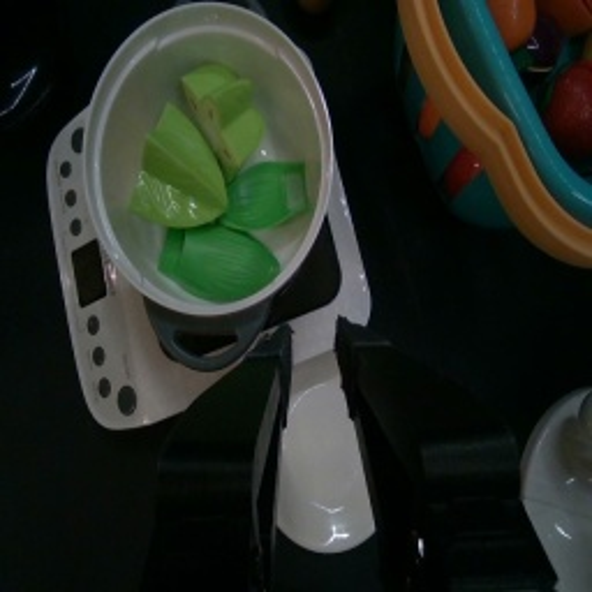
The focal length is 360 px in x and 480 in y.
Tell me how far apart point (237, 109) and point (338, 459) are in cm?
17.3

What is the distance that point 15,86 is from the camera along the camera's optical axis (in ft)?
0.781

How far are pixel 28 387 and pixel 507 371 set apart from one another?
32.2cm

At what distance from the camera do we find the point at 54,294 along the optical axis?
0.239m

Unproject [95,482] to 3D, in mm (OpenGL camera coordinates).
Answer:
(-125, -88, -224)

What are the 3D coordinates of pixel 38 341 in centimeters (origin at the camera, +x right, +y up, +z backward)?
(-16.9, -2.3, -23.4)

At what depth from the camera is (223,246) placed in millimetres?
212

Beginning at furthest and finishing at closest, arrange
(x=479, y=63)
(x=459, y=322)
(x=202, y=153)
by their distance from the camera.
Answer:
(x=459, y=322), (x=202, y=153), (x=479, y=63)

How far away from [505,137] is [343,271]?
4.16 inches

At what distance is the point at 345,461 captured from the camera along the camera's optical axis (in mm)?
235

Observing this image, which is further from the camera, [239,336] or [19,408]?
[19,408]

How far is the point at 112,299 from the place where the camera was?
0.735ft

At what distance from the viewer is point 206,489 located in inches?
2.76

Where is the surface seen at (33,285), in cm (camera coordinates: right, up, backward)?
(-17.6, 0.4, -23.9)

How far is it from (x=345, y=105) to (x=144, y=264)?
0.576ft

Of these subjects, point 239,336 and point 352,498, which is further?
point 352,498

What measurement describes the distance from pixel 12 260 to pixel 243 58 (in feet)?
0.606

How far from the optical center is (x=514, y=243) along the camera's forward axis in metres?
0.273

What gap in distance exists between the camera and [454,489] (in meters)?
0.070

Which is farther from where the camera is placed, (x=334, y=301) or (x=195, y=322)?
(x=334, y=301)

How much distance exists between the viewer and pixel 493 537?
66mm

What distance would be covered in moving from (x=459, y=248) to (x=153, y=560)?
0.842 ft

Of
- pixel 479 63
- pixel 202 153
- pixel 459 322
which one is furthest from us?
pixel 459 322
